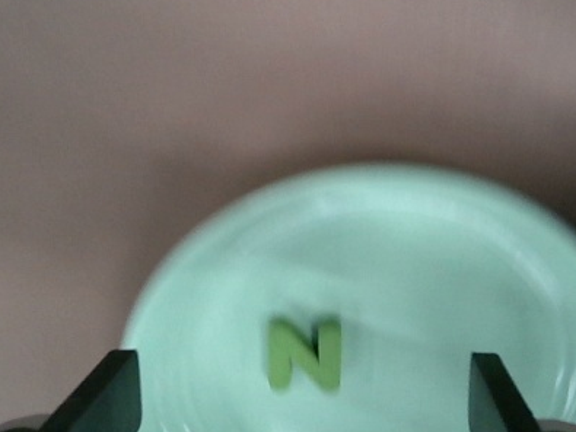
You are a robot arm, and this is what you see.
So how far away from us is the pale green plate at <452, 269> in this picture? Approximately 8.7 inches.
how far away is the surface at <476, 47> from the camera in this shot Estimated at 7.6 inches.
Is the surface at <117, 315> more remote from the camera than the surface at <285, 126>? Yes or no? Yes.
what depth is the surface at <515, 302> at Close to 8.8 inches.
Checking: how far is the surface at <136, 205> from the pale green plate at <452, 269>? They're about 5.0 inches apart.
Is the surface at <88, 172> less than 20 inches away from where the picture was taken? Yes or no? Yes.
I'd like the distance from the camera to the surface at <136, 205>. The surface at <136, 205> sits about 9.0 inches away.
